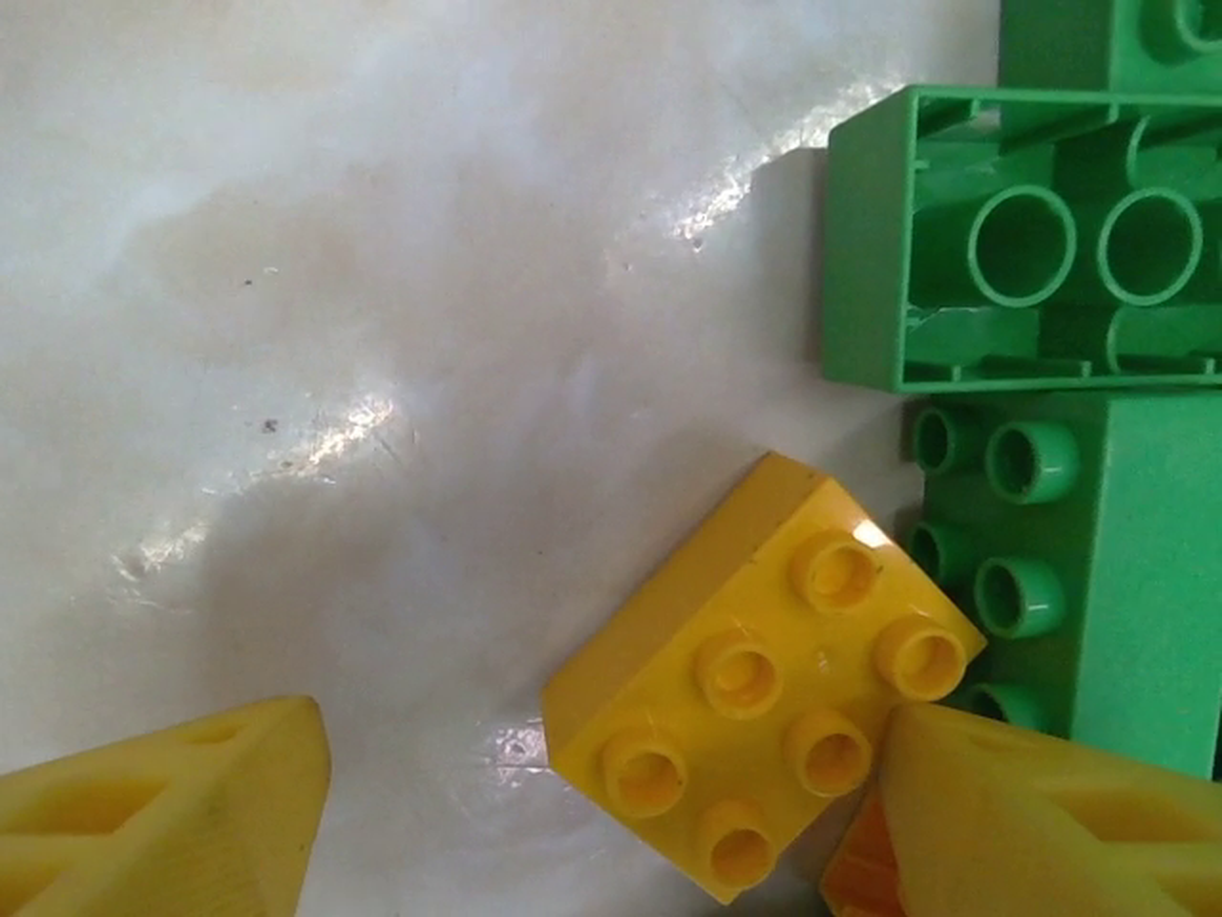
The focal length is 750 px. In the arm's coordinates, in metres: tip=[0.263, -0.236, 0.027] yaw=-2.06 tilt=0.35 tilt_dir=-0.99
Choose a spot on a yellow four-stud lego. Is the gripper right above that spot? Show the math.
Yellow four-stud lego: at (764, 681)
Where the gripper would land: (604, 739)
Gap right in the picture ≈ 0.017 m
Gap up in the picture ≈ 0.010 m
Picture right, in the arm's axes = (cos(yaw), sin(yaw)) = (cos(-2.06), sin(-2.06)) = (-0.470, -0.883)
Picture up, in the arm's axes = (-sin(yaw), cos(yaw)) = (0.883, -0.470)
Move = gap right × picture right + gap up × picture up = 0.017 × (-0.470, -0.883) + 0.010 × (0.883, -0.470) = (0.001, -0.020) m
Goal = tip + move = (0.263, -0.236) + (0.001, -0.020) = (0.264, -0.256) m
Distance to move = √(0.001² + (-0.020)²) = 0.02002 m
Lined up (within 0.02 m)? 0.02002 ≥ 0.02, so no
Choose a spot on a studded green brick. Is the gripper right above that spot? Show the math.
Studded green brick: at (1108, 553)
Where the gripper would land: (604, 739)
Gap right in the picture ≈ 0.053 m
Gap up in the picture ≈ 0.027 m
Picture right, in the arm's axes = (cos(yaw), sin(yaw)) = (cos(-2.06), sin(-2.06)) = (-0.470, -0.883)
Picture up, in the arm's axes = (-sin(yaw), cos(yaw)) = (0.883, -0.470)
Move = gap right × picture right + gap up × picture up = 0.053 × (-0.470, -0.883) + 0.027 × (0.883, -0.470) = (-0.001, -0.059) m
Goal = tip + move = (0.263, -0.236) + (-0.001, -0.059) = (0.262, -0.295) m
Distance to move = √((-0.001)² + (-0.059)²) = 0.059 m
Lined up (within 0.02 m)? 0.059 ≥ 0.02, so no
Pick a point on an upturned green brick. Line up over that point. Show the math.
Upturned green brick: at (1033, 247)
Where the gripper would land: (604, 739)
Gap right in the picture ≈ 0.047 m
Gap up in the picture ≈ 0.060 m
Picture right, in the arm's axes = (cos(yaw), sin(yaw)) = (cos(-2.06), sin(-2.06)) = (-0.470, -0.883)
Picture up, in the arm's axes = (-sin(yaw), cos(yaw)) = (0.883, -0.470)
Move = gap right × picture right + gap up × picture up = 0.047 × (-0.470, -0.883) + 0.060 × (0.883, -0.470) = (0.031, -0.070) m
Goal = tip + move = (0.263, -0.236) + (0.031, -0.070) = (0.294, -0.306) m
Distance to move = √(0.031² + (-0.070)²) = 0.077 m
Already lined up (within 0.02 m)? 0.077 ≥ 0.02, so no
